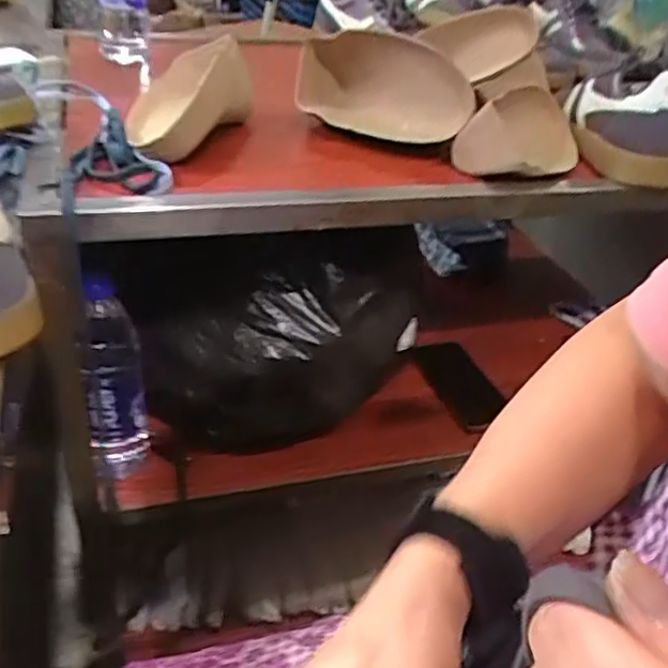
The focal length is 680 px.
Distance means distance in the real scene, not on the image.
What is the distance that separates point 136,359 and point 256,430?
0.516 feet

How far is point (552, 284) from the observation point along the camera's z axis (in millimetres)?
1183

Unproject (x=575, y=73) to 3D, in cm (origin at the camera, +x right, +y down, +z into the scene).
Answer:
(33.9, -36.6, 95.7)

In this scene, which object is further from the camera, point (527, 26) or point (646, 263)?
point (646, 263)

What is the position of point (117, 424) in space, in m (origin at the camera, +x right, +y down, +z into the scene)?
(-0.213, 0.089, 0.669)

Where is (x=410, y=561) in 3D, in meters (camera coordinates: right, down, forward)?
(0.031, 0.093, 0.277)

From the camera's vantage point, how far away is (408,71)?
0.712 m

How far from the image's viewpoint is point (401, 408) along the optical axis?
811 millimetres

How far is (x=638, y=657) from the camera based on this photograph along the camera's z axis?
125mm

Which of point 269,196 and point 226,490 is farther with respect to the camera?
point 226,490

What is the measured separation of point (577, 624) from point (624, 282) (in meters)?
1.173

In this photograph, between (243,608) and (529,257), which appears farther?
(529,257)

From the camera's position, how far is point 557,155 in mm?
734

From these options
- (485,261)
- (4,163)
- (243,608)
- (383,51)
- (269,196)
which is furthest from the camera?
(485,261)

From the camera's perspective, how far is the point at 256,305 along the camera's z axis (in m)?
0.710

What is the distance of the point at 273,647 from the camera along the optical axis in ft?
1.408

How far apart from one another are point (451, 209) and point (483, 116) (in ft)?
0.306

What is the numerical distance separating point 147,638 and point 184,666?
59.1 centimetres

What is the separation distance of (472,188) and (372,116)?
181 mm

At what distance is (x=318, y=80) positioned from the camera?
2.175ft

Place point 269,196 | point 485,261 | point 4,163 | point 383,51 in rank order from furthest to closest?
point 485,261
point 383,51
point 4,163
point 269,196

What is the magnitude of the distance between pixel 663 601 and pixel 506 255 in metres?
1.045

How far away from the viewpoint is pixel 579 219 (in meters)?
1.154
